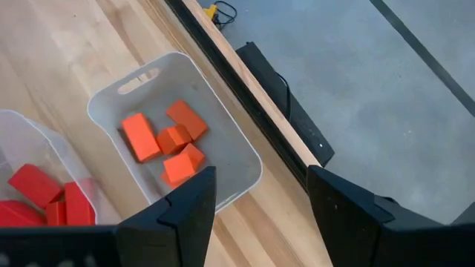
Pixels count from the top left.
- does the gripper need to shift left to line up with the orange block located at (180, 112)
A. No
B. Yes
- B. Yes
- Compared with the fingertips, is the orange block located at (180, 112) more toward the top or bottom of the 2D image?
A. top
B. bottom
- A. top
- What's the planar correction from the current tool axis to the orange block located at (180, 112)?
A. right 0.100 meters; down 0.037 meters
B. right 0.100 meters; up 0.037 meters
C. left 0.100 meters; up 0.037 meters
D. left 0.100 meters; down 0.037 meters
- D. left 0.100 meters; down 0.037 meters
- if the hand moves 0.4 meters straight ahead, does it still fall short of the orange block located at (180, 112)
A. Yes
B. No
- B. No
